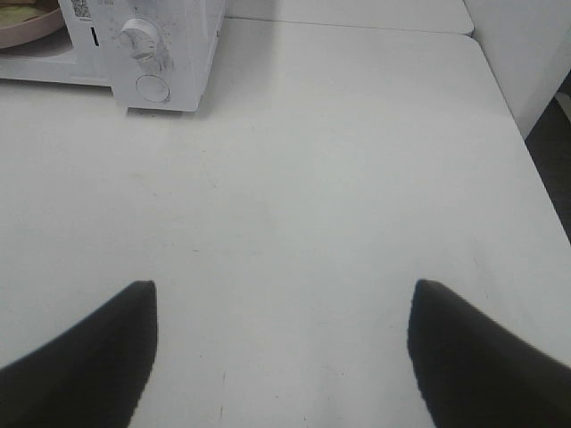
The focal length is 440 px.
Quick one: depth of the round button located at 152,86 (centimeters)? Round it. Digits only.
49
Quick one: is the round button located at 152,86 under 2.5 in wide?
Yep
